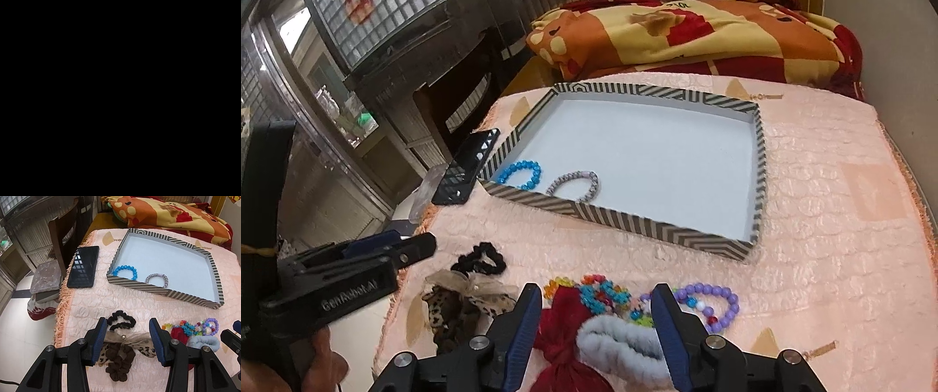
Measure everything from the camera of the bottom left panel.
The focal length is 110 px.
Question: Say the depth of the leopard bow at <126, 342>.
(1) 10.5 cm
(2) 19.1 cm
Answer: (2) 19.1 cm

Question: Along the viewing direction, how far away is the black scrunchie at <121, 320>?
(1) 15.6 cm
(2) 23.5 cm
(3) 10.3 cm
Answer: (2) 23.5 cm

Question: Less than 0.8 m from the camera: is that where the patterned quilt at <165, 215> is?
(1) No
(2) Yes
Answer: (2) Yes

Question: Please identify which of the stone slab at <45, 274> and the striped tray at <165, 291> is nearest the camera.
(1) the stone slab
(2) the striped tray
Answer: (2) the striped tray

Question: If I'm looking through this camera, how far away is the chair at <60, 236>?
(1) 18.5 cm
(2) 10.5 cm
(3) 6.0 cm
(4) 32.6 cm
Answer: (4) 32.6 cm

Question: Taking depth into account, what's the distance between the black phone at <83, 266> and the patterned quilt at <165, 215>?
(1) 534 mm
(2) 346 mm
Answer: (2) 346 mm

